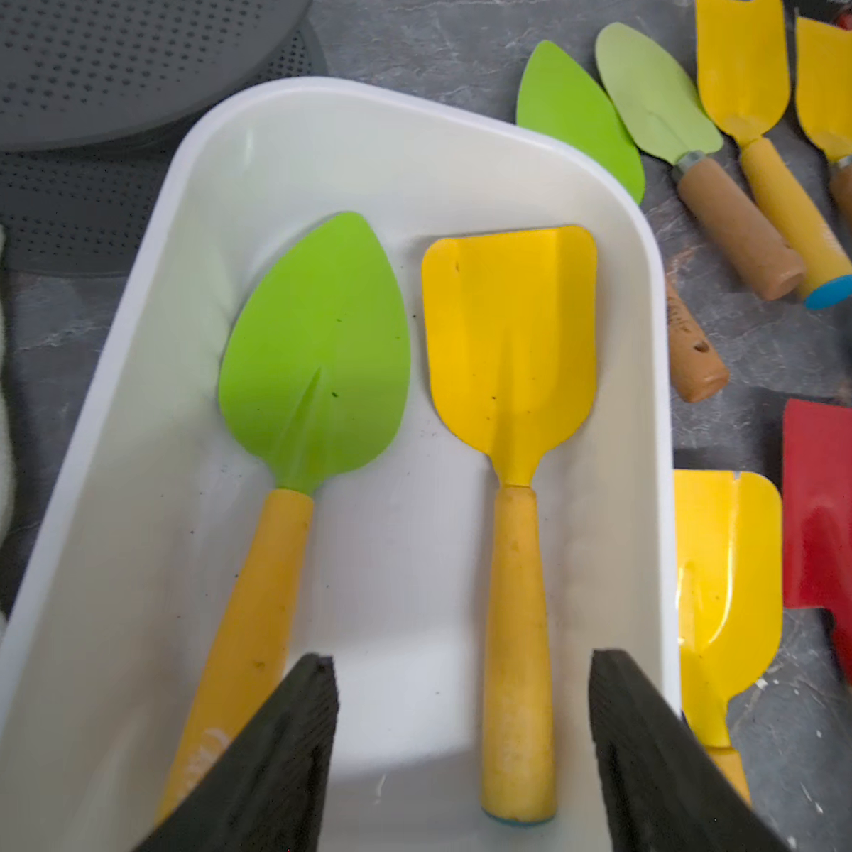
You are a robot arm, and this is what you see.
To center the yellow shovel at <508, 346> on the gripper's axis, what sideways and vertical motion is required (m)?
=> 0.02 right, 0.02 up
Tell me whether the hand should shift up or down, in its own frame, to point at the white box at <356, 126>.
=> up
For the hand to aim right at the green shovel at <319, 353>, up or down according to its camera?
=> up
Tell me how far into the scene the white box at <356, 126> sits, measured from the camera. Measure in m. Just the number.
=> 0.17
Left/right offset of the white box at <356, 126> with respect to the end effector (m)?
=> 0.03 left
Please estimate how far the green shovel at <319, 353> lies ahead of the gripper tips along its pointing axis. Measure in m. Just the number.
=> 0.11
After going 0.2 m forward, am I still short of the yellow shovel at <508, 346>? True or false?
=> false
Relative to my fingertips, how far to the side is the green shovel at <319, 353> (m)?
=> 0.05 left
